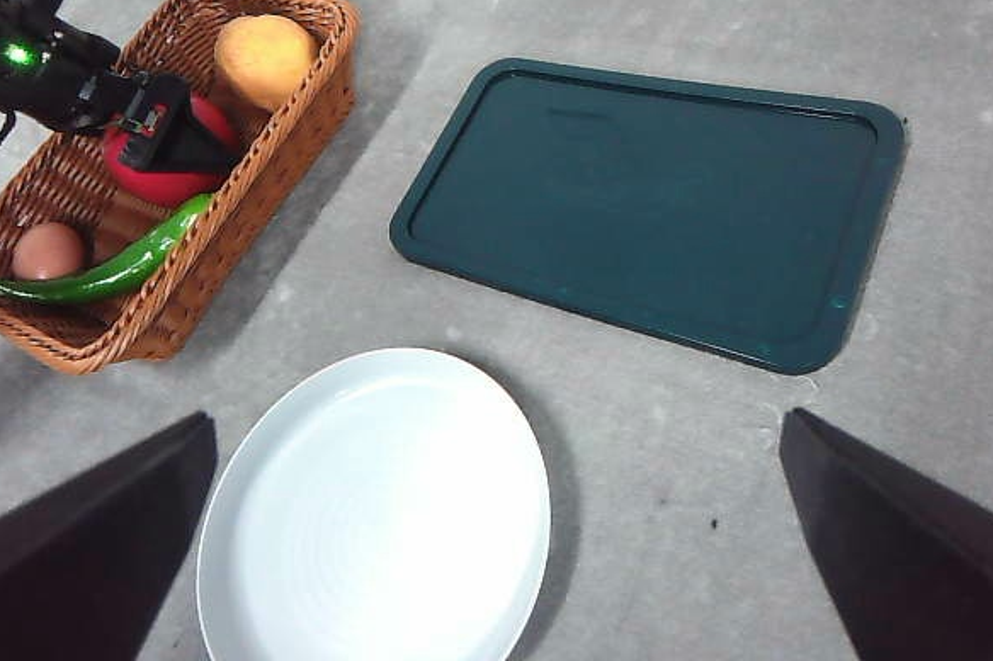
**Taking min over x of the image's centre point and the tomato near x=147, y=180, which would be picked, the object or the centre?**
the object

**Is the horizontal gap from the tomato near x=147, y=180 to the left edge bigger than half the image width?**
no

